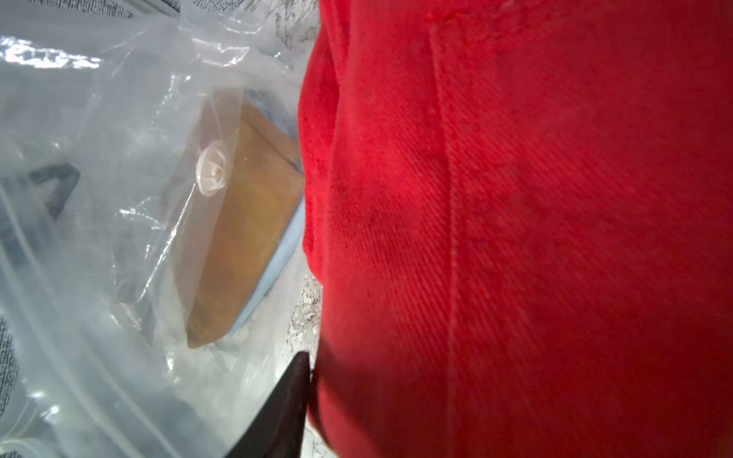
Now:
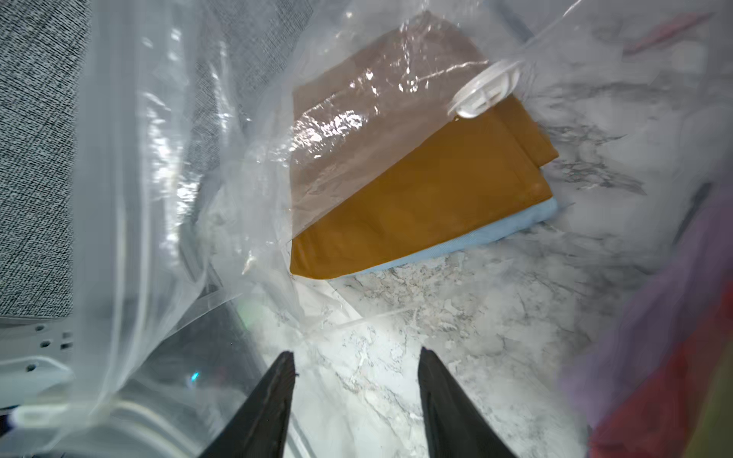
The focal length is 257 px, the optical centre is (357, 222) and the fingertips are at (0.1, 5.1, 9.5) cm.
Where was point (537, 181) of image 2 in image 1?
[293, 175]
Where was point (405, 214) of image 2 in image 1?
[242, 250]
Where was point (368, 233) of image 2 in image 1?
[227, 281]
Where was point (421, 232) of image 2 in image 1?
[254, 257]
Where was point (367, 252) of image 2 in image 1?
[231, 296]
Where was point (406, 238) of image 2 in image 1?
[249, 268]
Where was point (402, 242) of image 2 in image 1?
[248, 273]
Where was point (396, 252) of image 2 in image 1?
[248, 283]
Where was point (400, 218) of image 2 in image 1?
[240, 255]
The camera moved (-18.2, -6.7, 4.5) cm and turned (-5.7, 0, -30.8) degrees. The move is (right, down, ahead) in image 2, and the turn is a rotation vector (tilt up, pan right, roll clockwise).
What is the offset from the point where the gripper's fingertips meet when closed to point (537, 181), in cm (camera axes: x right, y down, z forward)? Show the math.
In image 1: (293, 175)
Lens distortion: small
Without the rotation = (293, 175) rotated by (5.7, 0, 30.8) degrees = (332, 122)
Disparity in x = 332 - 537 = -205 px
Pixels from centre = 332 - 357 = -25 px
Depth = (focal length · move right - pixels from centre · move ahead) / disparity = (257 · (-18.2) - (-25) · 4.5) / (-205) = (-4677.4 - (-112.5)) / (-205) = -4564.9 / (-205) = 22.3 cm
Right of the camera ≈ 15.7 cm
Down from the camera ≈ -3.3 cm
Offset = (right, down, depth) - fingertips = (15.7, -3.3, 22.3) - (0.1, 5.1, 9.5) = (15.6, -8.4, 12.8) cm
Would the fingertips close on that exact spot? no
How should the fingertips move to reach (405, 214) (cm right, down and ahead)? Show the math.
In image 1: (242, 250)
Lens distortion: small
Without the rotation = (242, 250) rotated by (5.7, 0, 30.8) degrees = (250, 162)
Disparity in x = 250 - 405 = -155 px
Pixels from centre = 250 - 357 = -107 px
Depth = (focal length · move right - pixels from centre · move ahead) / disparity = (257 · (-18.2) - (-107) · 4.5) / (-155) = (-4677.4 - (-481.5)) / (-155) = -4195.9 / (-155) = 27.1 cm
Right of the camera = (x - centre x) · depth / focal length = (405 - 357) · 27.1 / 257 = 5.1 cm
Down from the camera = (y - centre y) · depth / focal length = (214 - 222) · 27.1 / 257 = -0.8 cm
Offset = (right, down, depth) - fingertips = (5.1, -0.8, 27.1) - (0.1, 5.1, 9.5) = (5.0, -5.9, 17.6) cm
Would the fingertips close on that exact spot? no
